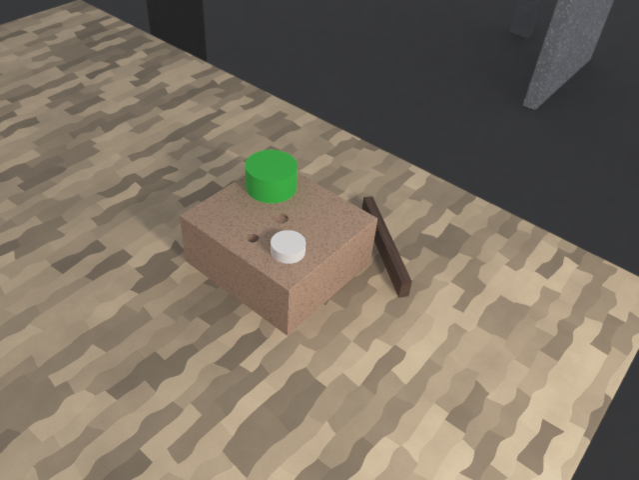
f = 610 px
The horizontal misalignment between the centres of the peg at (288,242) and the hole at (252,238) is 3.0 cm.
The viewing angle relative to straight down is 47 deg.
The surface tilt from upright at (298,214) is 90 deg.
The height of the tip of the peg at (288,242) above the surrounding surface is 0.9 cm.
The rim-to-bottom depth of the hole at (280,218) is 0.3 cm.
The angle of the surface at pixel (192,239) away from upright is 0 deg.
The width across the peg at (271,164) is 4.3 cm.
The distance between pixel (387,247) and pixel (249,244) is 12.4 cm.
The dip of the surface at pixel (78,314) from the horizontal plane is 0 deg.
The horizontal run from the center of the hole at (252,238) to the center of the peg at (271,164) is 6.4 cm.
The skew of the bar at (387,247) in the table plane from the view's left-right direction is 77 deg.
